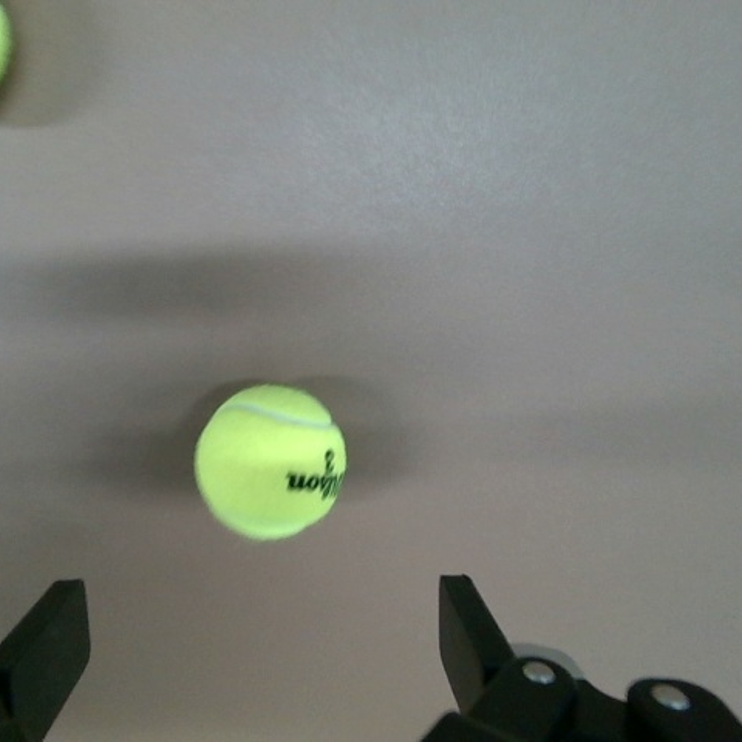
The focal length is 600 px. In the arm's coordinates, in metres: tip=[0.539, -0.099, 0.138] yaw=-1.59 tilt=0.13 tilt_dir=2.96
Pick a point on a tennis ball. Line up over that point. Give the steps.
Tennis ball: pixel (271, 462)
Spot straight below the gripper: (279, 463)
Gap right in the picture ≈ -0.004 m
Gap up in the picture ≈ 0.001 m
Picture right, in the arm's axes = (cos(yaw), sin(yaw)) = (cos(-1.59), sin(-1.59)) = (-0.019, -1.000)
Picture up, in the arm's axes = (-sin(yaw), cos(yaw)) = (1.000, -0.019)
Move = gap right * picture right + gap up * picture up = -0.004 * (-0.019, -1.000) + 0.001 * (1.000, -0.019) = (0.001, 0.004) m
Goal = tip + move = (0.539, -0.099) + (0.001, 0.004) = (0.540, -0.095) m
Length of the move = sqrt(0.001^2 + 0.004^2) = 0.004 m
Already lined up (within 0.02 m)? 0.004 < 0.02, so yes
